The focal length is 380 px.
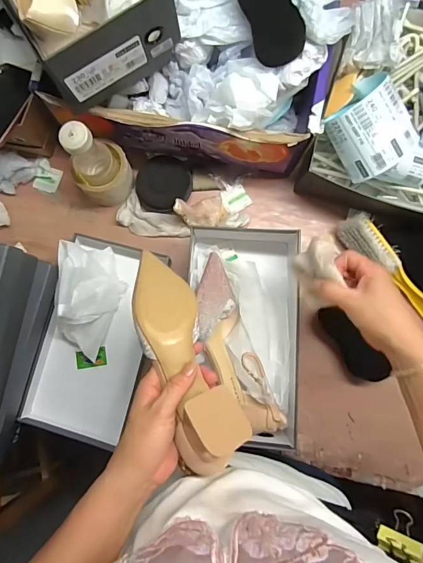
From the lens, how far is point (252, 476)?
1.327ft

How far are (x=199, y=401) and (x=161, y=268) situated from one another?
158 millimetres

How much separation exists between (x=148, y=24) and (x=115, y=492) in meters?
0.48

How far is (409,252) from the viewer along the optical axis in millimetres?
618

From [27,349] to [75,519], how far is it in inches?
10.89

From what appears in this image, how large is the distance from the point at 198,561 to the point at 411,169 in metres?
0.53

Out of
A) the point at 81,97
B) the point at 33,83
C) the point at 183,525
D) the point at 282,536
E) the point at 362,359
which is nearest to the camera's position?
the point at 282,536

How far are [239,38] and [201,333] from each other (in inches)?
16.00

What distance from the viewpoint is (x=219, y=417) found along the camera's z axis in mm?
365

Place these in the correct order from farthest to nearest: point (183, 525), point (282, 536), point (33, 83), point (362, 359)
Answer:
point (362, 359) > point (33, 83) > point (183, 525) > point (282, 536)

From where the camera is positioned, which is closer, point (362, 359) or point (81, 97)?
point (81, 97)

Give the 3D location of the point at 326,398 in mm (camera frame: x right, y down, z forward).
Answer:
(169, 173, 616)

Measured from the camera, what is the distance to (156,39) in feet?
1.42

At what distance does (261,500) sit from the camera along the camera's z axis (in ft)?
1.21

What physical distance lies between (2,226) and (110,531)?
20.02 inches

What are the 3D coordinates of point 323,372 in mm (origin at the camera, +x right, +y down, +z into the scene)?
(167, 135, 620)

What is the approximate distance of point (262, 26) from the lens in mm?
465

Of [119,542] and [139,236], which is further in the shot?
[139,236]

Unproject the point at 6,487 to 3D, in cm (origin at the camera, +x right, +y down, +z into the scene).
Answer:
(-63.5, 63.0, 117.9)

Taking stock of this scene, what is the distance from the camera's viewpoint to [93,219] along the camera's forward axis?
25.31 inches

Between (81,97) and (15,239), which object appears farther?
(15,239)

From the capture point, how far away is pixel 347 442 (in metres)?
0.61

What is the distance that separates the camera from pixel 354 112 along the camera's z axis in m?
0.51
